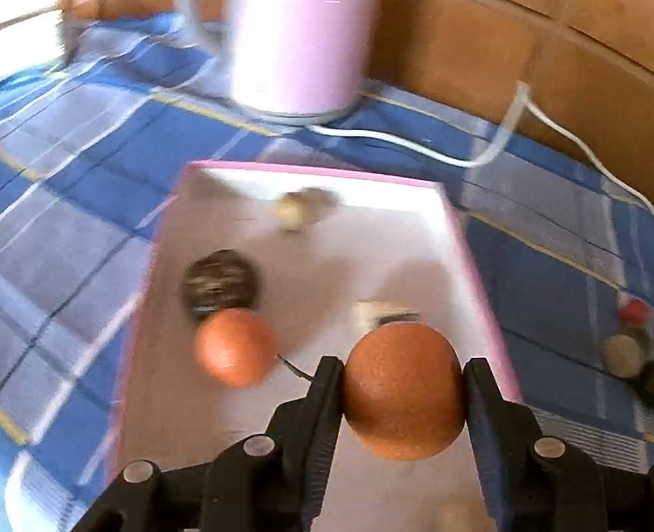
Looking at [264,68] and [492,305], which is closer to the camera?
[492,305]

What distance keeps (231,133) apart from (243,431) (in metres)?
0.27

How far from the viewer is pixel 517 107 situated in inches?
18.08

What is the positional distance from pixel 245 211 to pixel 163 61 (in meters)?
0.34

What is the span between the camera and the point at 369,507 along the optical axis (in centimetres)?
16.8

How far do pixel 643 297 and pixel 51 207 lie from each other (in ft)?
1.76

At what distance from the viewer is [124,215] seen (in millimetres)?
281

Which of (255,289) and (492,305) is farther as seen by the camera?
(492,305)

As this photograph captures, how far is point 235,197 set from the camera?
11.74 inches

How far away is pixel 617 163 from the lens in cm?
44.3

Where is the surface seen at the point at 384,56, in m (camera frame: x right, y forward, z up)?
(0.067, 0.489, 0.278)

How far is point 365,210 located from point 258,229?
0.08 meters

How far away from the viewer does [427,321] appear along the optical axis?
246mm

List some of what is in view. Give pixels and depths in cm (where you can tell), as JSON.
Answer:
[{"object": "white box", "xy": [16, 26]}, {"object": "small pale fruit", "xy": [294, 211], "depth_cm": 27.0}, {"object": "dark round fruit", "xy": [220, 281], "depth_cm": 21.9}, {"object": "pink tray", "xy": [416, 245], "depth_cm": 29.1}, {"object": "pale ball", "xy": [459, 526], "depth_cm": 16.3}, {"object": "small red fruit", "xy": [633, 309], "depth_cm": 27.0}]

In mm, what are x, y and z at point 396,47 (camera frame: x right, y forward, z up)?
(81, 474, 286)

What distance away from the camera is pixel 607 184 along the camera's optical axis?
0.41 metres

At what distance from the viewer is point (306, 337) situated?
0.23 m

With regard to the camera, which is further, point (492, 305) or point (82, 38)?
point (82, 38)
